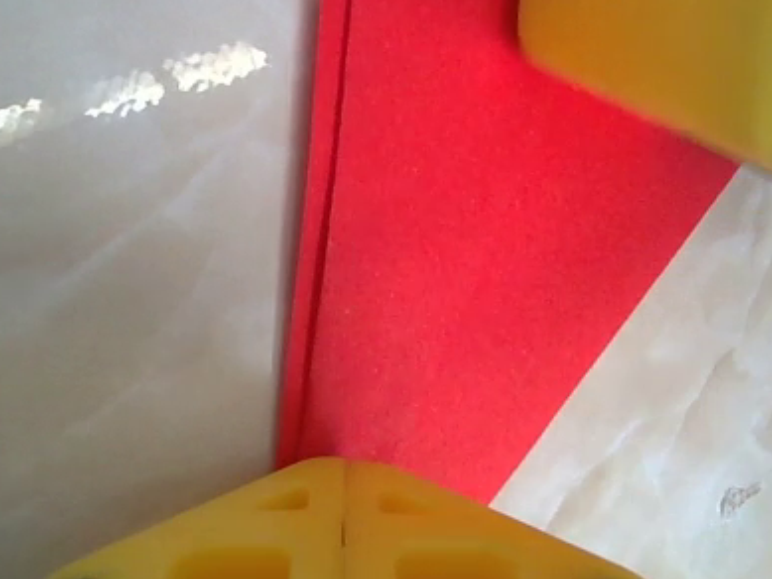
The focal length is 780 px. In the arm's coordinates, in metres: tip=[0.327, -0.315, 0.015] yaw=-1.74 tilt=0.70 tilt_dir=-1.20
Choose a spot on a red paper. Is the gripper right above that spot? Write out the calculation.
Red paper: pixel (495, 215)
Where the gripper would land: (333, 494)
Error right in the picture ≈ 0.025 m
Error up in the picture ≈ 0.034 m
Picture right, in the arm's axes = (cos(yaw), sin(yaw)) = (cos(-1.74), sin(-1.74)) = (-0.168, -0.986)
Picture up, in the arm's axes = (-sin(yaw), cos(yaw)) = (0.986, -0.168)
Move = error right * picture right + error up * picture up = 0.025 * (-0.168, -0.986) + 0.034 * (0.986, -0.168) = (0.029, -0.030) m
Target = tip + move = (0.327, -0.315) + (0.029, -0.030) = (0.356, -0.345) m
Distance to move = sqrt(0.029^2 + (-0.030)^2) = 0.042 m
Lined up (within 0.02 m)? 0.042 >= 0.02, so no
